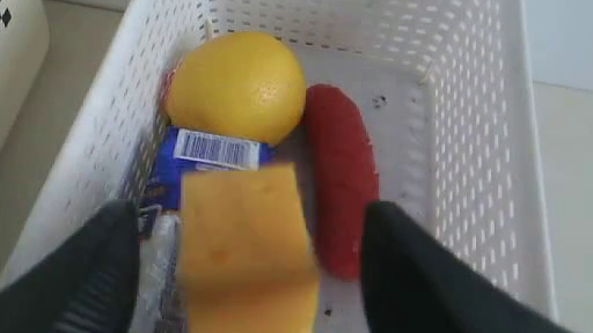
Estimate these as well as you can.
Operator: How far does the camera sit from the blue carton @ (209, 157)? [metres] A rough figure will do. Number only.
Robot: 0.22
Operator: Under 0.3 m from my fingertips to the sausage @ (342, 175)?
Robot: yes
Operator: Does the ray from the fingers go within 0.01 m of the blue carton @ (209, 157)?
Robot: no
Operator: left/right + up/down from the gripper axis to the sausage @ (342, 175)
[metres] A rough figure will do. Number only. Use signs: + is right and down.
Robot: (0.04, 0.05)
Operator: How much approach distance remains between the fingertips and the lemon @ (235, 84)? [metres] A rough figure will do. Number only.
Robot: 0.12
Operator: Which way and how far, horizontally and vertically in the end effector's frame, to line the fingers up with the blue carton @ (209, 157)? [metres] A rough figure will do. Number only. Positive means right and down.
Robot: (-0.02, 0.03)
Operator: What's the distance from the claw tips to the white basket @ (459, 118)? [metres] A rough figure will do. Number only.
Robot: 0.16
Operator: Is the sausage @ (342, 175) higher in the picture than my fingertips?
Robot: yes
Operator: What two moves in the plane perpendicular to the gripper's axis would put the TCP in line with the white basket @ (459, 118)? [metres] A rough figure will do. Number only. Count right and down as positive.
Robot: (0.09, 0.03)
